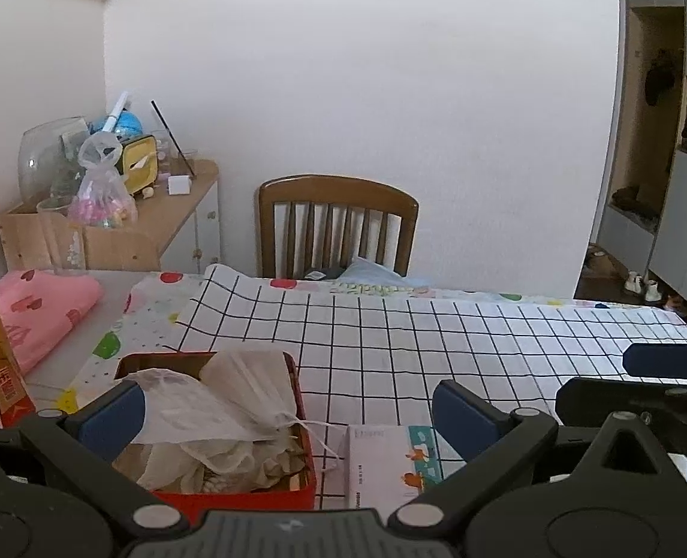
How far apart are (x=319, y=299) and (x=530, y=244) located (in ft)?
3.375

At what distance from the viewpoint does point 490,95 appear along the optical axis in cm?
121.4

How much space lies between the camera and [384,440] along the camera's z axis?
0.410 m

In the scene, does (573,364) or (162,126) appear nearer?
(573,364)

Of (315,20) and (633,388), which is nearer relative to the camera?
(633,388)

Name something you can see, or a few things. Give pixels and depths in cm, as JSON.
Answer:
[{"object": "small carton", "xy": [384, 457], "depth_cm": 38.9}, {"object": "red box", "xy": [234, 498], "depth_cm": 29.3}]

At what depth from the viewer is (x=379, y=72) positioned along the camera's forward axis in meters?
1.171

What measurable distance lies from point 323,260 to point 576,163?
2.980ft

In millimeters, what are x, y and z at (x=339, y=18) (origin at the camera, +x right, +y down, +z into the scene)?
(6, -717, 1091)

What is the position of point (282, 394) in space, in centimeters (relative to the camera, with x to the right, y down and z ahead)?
(-5.1, 9.8, 37.1)

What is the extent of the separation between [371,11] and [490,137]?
511 millimetres

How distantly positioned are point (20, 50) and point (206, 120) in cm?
59.5

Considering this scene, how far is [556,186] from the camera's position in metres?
1.354

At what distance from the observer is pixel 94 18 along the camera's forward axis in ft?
3.126

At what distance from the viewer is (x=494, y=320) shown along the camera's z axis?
0.663m

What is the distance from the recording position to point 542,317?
2.235 feet

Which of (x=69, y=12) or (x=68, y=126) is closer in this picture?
(x=68, y=126)

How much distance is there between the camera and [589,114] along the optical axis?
49.05 inches
